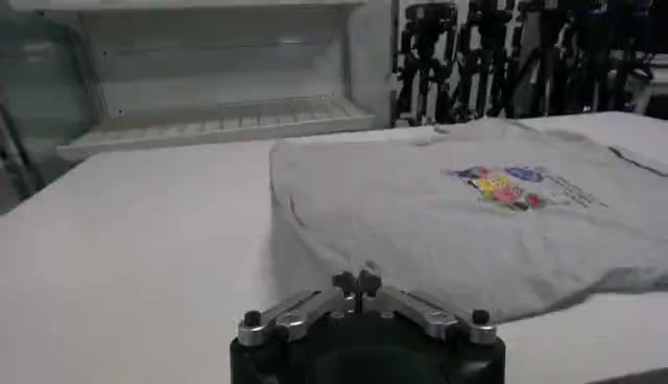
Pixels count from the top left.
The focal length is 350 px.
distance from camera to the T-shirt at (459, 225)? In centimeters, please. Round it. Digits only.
38
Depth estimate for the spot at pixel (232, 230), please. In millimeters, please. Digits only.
401
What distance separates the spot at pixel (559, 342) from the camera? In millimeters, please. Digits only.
247
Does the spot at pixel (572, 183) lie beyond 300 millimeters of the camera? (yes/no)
yes
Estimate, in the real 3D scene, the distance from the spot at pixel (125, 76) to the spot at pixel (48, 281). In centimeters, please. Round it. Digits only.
112
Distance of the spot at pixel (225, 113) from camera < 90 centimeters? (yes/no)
no
